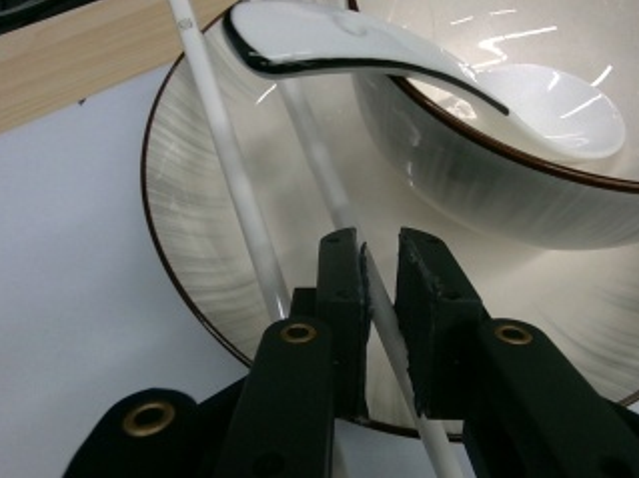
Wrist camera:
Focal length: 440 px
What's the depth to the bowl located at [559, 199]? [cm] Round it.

8 centimetres

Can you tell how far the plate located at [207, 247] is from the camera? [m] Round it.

0.13 metres

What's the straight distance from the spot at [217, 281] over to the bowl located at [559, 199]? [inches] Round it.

4 inches

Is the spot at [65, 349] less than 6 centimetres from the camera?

No

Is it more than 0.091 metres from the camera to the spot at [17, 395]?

Yes

